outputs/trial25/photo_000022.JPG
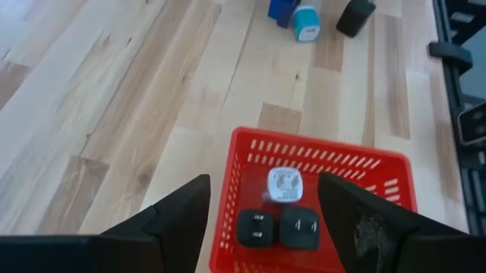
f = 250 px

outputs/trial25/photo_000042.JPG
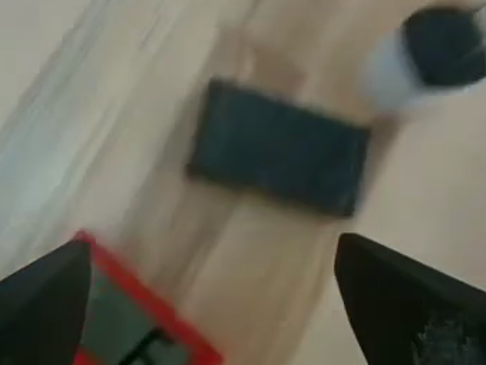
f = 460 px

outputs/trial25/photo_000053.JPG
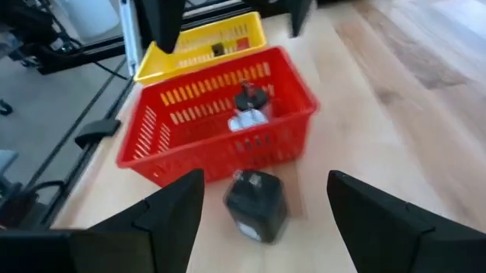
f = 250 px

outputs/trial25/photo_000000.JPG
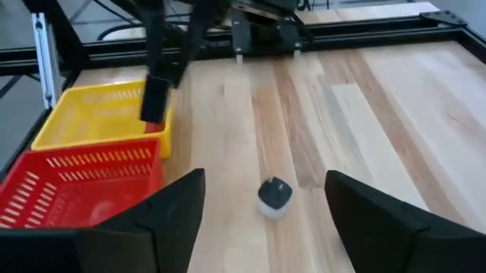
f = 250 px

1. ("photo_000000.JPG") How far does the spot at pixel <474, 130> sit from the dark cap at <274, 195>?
About 296 mm.
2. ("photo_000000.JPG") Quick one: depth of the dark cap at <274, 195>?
About 242 mm.
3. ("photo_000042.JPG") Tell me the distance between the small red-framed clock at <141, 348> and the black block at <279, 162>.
About 79 mm.
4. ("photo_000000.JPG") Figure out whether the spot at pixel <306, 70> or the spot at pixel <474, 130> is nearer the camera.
The spot at pixel <474, 130>.
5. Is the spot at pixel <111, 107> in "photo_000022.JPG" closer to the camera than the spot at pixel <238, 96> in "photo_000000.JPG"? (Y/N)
Y.
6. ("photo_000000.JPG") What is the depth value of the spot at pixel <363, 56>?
About 456 mm.
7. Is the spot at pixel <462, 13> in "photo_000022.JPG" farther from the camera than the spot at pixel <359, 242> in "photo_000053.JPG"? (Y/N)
Y.
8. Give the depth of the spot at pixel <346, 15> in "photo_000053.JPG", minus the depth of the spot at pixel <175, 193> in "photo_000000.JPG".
315 mm.
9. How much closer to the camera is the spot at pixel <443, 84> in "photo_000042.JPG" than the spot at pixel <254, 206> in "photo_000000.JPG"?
113 mm.
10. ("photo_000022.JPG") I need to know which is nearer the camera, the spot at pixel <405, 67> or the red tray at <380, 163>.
The red tray at <380, 163>.
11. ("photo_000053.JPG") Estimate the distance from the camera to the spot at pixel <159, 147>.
About 243 mm.
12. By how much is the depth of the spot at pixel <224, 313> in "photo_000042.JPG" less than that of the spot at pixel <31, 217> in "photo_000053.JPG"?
70 mm.
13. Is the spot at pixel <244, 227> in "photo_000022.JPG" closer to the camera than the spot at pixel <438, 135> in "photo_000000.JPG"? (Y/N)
Y.
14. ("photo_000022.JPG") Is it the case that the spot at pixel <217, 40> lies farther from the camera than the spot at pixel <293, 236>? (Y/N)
Y.
